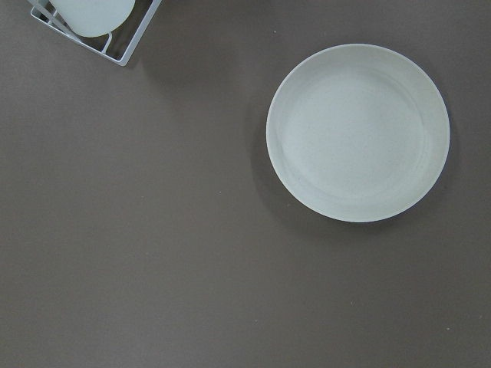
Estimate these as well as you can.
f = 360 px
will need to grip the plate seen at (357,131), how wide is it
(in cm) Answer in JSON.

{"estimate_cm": 20.6}

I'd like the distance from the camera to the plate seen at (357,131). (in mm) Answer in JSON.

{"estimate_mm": 416}

